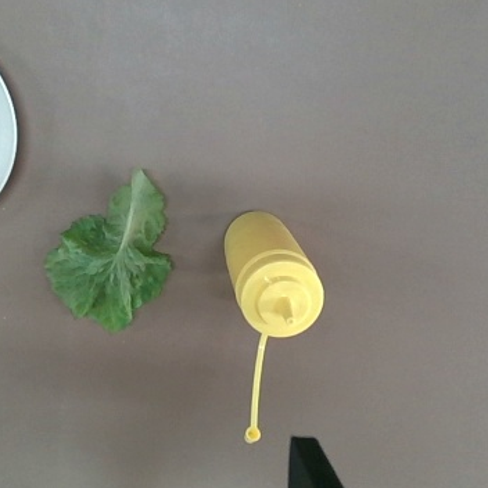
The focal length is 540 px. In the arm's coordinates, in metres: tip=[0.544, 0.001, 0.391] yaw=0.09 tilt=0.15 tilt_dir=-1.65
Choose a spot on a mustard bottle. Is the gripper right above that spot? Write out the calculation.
Mustard bottle: at (277, 287)
Going straight down, the gripper lands at: (167, 213)
Offset right in the picture ≈ 0.082 m
Offset up in the picture ≈ -0.022 m
Picture right, in the arm's axes = (cos(yaw), sin(yaw)) = (cos(0.09), sin(0.09)) = (0.996, 0.090)
Picture up, in the arm's axes = (-sin(yaw), cos(yaw)) = (-0.090, 0.996)
Move = offset right * picture right + offset up * picture up = 0.082 * (0.996, 0.090) + (-0.022) * (-0.090, 0.996) = (0.084, -0.015) m
Goal = tip + move = (0.544, 0.001) + (0.084, -0.015) = (0.628, -0.014) m
Length of the move = sqrt(0.084^2 + (-0.015)^2) = 0.085 m
Lined up (within 0.02 m)? 0.085 >= 0.02, so no
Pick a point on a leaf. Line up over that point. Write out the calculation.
Leaf: at (106, 269)
Going straight down, the gripper lands at: (167, 213)
Offset right in the picture ≈ -0.063 m
Offset up in the picture ≈ -0.056 m
Picture right, in the arm's axes = (cos(yaw), sin(yaw)) = (cos(0.09), sin(0.09)) = (0.996, 0.090)
Picture up, in the arm's axes = (-sin(yaw), cos(yaw)) = (-0.090, 0.996)
Move = offset right * picture right + offset up * picture up = -0.063 * (0.996, 0.090) + (-0.056) * (-0.090, 0.996) = (-0.058, -0.061) m
Goal = tip + move = (0.544, 0.001) + (-0.058, -0.061) = (0.486, -0.060) m
Length of the move = sqrt((-0.058)^2 + (-0.061)^2) = 0.084 m
Lined up to begin with (within 0.02 m)? 0.084 >= 0.02, so no
